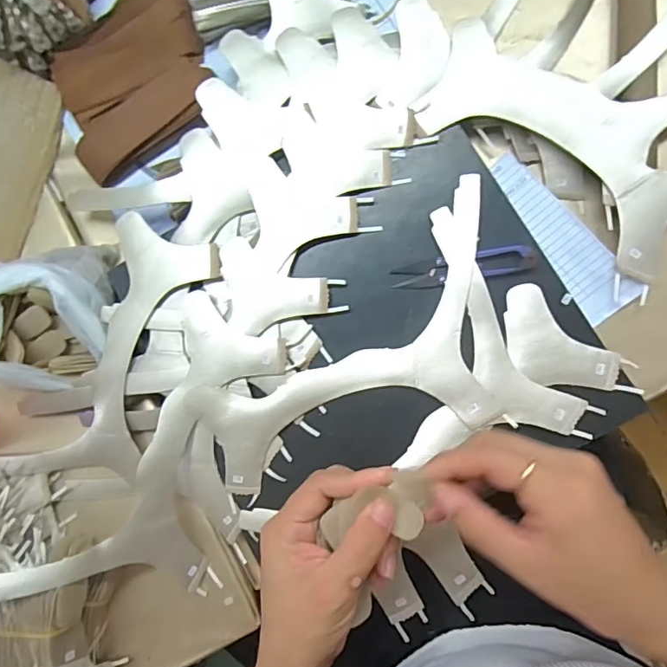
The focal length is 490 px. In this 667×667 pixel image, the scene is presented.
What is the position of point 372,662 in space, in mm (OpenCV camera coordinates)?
(30, 263, 390)

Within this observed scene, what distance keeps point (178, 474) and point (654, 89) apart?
459mm

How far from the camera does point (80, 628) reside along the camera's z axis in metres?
0.359

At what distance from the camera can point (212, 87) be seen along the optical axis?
0.374m

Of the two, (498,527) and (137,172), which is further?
(137,172)

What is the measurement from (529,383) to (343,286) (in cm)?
15.3

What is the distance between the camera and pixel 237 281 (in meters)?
0.378

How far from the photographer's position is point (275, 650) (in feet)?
0.841

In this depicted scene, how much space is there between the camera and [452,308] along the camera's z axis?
364 millimetres

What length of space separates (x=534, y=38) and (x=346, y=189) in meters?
0.192

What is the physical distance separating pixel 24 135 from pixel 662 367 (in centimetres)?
55.6

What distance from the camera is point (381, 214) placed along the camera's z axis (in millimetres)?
379

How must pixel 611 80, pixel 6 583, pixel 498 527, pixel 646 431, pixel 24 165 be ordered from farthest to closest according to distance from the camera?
pixel 646 431, pixel 24 165, pixel 611 80, pixel 6 583, pixel 498 527

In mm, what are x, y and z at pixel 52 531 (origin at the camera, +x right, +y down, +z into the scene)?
(-238, 167, 403)

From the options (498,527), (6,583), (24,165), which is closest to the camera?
(498,527)

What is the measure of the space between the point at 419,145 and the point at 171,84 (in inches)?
8.31

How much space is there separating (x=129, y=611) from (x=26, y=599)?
0.089m

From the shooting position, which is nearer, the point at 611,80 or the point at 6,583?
the point at 6,583

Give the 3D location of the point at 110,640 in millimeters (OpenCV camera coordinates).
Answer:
(-188, 259, 403)

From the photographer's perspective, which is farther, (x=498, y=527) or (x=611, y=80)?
(x=611, y=80)

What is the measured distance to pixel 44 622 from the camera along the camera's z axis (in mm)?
340

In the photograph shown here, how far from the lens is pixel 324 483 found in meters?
0.268

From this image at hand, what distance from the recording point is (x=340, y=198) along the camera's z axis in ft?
1.240
